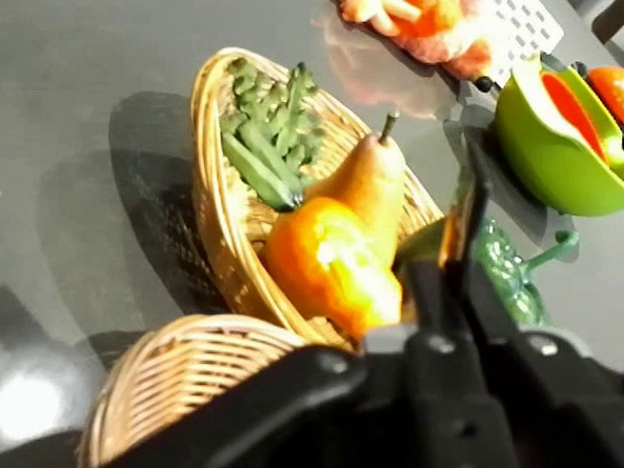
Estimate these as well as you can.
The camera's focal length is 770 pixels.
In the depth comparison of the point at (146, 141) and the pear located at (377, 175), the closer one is the pear located at (377, 175).
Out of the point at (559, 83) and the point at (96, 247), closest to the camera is the point at (96, 247).
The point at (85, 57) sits 406 millimetres from the camera.
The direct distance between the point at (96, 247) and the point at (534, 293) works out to 211 millimetres.
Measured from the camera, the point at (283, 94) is 358 millimetres away.
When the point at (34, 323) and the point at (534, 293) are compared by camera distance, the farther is the point at (534, 293).
